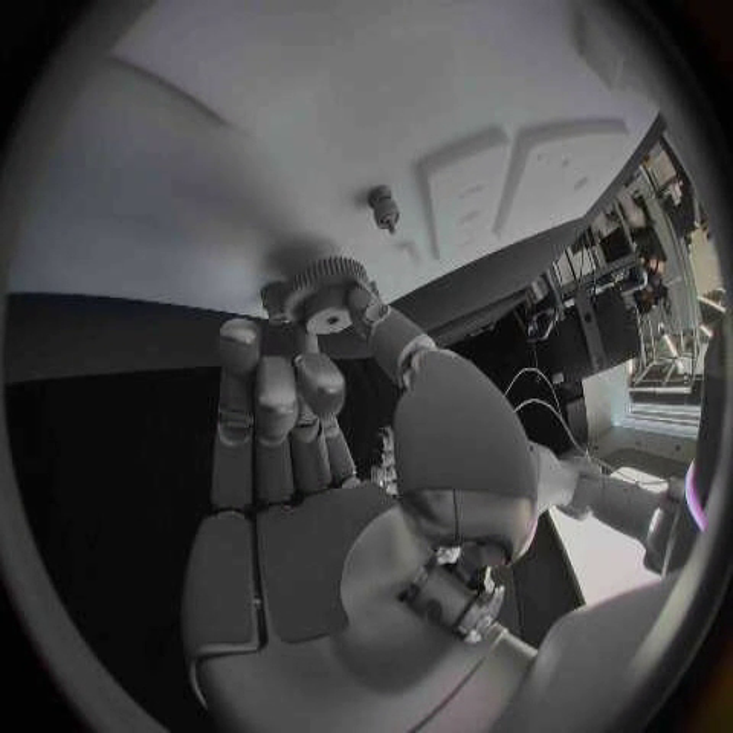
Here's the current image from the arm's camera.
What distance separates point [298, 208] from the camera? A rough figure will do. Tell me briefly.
91 mm, roughly.
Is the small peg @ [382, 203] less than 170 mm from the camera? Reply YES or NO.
YES
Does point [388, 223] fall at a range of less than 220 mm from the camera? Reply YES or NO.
YES
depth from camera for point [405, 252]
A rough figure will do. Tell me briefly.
167 mm, roughly.
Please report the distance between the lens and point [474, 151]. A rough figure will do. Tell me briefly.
Around 74 mm.
